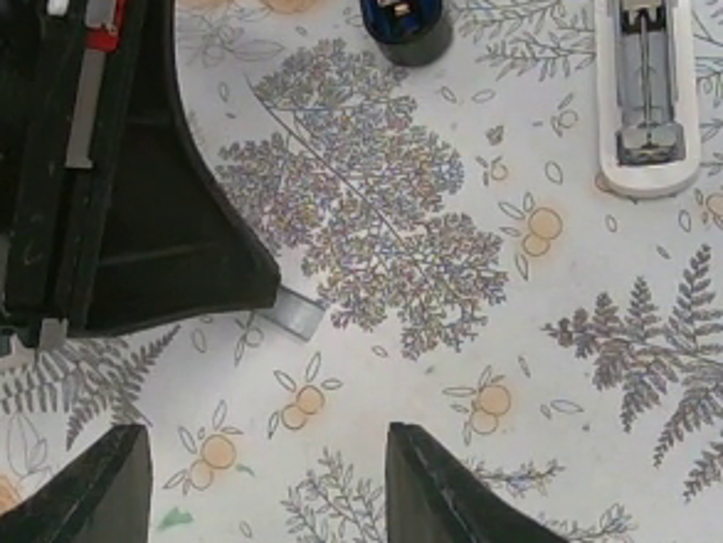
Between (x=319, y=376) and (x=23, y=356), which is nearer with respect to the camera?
(x=319, y=376)

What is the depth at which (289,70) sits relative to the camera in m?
0.37

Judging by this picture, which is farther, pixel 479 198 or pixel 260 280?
pixel 479 198

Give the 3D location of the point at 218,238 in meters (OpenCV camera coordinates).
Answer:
(-0.043, -0.010, 0.287)

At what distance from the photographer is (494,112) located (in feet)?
1.11

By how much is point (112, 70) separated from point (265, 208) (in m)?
0.13

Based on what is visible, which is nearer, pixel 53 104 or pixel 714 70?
pixel 53 104

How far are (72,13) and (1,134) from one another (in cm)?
3.4

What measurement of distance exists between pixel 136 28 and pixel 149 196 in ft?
0.17

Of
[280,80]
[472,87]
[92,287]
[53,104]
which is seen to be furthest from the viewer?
[280,80]

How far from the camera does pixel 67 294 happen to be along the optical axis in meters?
0.25

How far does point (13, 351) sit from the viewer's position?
1.167 ft

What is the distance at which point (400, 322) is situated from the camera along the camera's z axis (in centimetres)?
32.4

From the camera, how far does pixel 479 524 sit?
0.10 m

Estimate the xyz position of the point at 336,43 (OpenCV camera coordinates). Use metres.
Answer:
(-0.010, -0.085, 0.367)

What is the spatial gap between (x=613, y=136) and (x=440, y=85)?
6.5 centimetres

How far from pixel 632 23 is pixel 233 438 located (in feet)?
0.60

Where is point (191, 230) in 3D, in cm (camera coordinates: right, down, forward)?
(-5.0, -1.2, 27.9)

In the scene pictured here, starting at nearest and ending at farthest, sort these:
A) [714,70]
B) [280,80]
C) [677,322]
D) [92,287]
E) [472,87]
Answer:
[92,287] → [677,322] → [714,70] → [472,87] → [280,80]

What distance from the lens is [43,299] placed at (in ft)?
0.77

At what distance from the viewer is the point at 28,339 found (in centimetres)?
23.4

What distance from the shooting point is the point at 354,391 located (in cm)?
32.1

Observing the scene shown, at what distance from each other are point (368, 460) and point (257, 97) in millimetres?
145
